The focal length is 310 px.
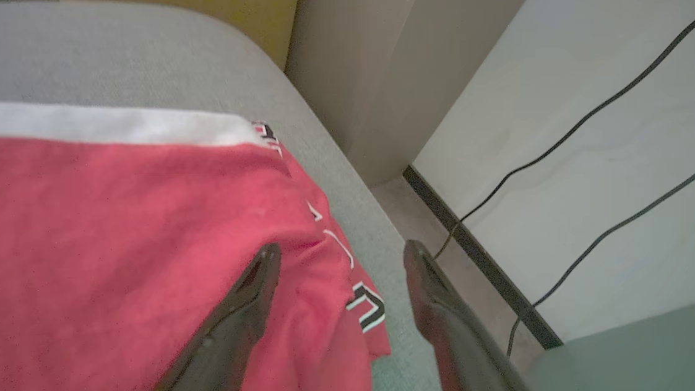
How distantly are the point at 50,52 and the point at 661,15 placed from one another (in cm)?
68.8

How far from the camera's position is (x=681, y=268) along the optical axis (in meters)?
0.495

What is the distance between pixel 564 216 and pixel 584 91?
23.1 centimetres

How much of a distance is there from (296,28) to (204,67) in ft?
1.001

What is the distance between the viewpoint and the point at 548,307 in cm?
67.6

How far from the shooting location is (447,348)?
68mm

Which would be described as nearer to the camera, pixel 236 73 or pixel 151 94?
pixel 151 94

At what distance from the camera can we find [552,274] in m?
0.653

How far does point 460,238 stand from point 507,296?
174 mm

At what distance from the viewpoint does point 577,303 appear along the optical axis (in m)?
0.633

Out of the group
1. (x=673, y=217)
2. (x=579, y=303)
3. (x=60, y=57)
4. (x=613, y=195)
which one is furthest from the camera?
(x=579, y=303)

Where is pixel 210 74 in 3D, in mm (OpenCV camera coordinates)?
(-123, -108, 281)

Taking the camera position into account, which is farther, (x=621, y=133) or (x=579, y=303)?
(x=579, y=303)

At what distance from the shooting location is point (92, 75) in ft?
0.732

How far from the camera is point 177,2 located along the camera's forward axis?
368mm

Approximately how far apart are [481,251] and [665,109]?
0.413 metres

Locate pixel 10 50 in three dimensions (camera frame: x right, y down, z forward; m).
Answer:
(-0.248, -0.108, 0.214)

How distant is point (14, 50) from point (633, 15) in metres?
0.699

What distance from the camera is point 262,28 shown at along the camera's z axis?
45.6cm

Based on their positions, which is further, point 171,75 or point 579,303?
point 579,303

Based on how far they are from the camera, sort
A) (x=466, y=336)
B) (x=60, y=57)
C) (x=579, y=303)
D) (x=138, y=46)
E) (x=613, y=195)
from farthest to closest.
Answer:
(x=579, y=303)
(x=613, y=195)
(x=138, y=46)
(x=60, y=57)
(x=466, y=336)

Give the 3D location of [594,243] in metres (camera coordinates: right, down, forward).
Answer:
(0.473, 0.092, 0.581)

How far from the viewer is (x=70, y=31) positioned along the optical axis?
25.5 cm
